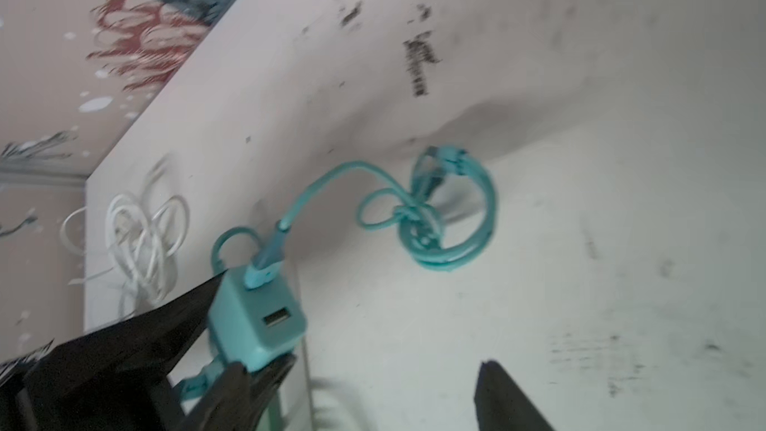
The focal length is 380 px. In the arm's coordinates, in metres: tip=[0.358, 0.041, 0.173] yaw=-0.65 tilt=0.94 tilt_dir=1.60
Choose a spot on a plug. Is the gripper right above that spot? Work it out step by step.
Plug: pixel (258, 322)
Where the gripper would land: (542, 306)
Error right in the image ≈ -0.074 m
Error up in the image ≈ 0.002 m
Image right, in the arm's axes = (cos(yaw), sin(yaw)) = (cos(-0.65), sin(-0.65)) = (0.796, -0.605)
Image up, in the arm's axes = (-sin(yaw), cos(yaw)) = (0.605, 0.796)
Move = error right * image right + error up * image up = -0.074 * (0.796, -0.605) + 0.002 * (0.605, 0.796) = (-0.058, 0.046) m
New position = tip + move = (0.358, 0.041) + (-0.058, 0.046) = (0.300, 0.087) m
Distance to move = sqrt((-0.058)^2 + 0.046^2) = 0.074 m
Lined up (within 0.02 m)? 0.074 >= 0.02, so no
